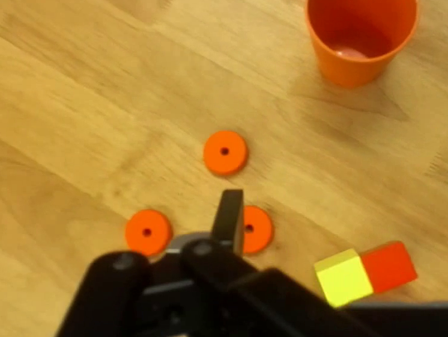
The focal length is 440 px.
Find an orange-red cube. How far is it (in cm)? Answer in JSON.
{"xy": [389, 266], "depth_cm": 31.9}
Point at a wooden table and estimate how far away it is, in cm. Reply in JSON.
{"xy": [72, 116], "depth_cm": 38.4}
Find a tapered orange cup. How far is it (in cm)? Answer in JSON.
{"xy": [349, 71], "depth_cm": 31.6}
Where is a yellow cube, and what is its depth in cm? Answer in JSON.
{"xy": [343, 278], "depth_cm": 32.2}
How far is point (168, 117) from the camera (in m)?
0.38
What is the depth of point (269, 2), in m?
0.39
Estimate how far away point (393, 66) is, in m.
0.37
